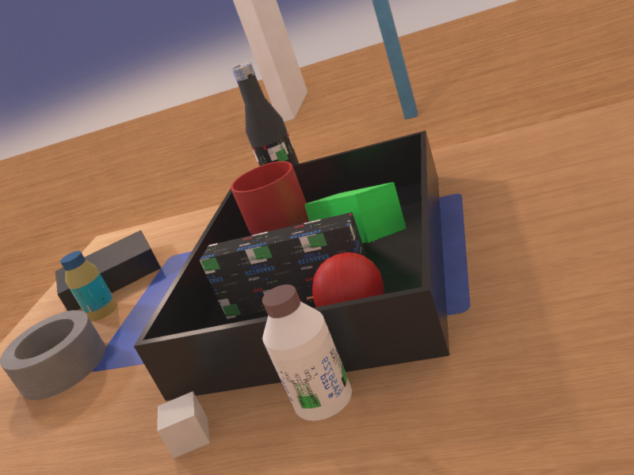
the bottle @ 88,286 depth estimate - 0.844 m
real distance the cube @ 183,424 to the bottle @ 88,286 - 0.361 m
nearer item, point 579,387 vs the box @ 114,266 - point 579,387
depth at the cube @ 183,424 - 0.556 m
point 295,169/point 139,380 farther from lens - point 295,169
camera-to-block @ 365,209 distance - 0.700 m
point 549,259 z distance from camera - 0.645 m
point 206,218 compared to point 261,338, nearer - point 261,338
